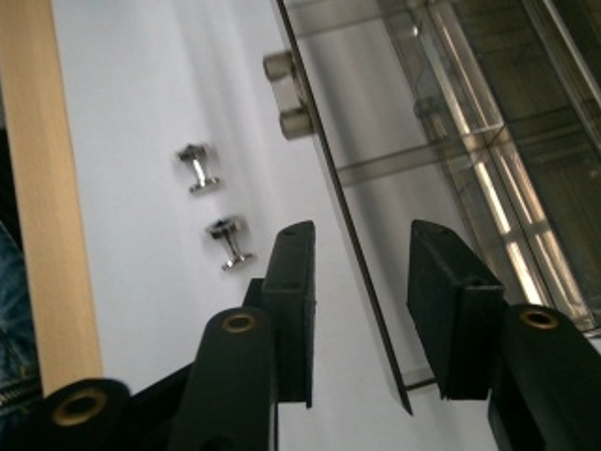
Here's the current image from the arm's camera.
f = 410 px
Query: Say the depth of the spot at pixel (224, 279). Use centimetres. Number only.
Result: 21.5
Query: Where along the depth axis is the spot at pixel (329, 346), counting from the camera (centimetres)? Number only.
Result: 20.4
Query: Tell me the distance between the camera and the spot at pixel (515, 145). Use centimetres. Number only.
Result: 16.1
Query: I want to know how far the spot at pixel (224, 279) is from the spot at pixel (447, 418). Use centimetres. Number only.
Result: 13.0
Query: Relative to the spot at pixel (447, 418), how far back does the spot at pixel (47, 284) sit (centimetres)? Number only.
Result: 4.7
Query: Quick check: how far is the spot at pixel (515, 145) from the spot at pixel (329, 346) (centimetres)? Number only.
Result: 12.6
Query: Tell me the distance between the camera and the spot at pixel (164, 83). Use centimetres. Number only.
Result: 24.9
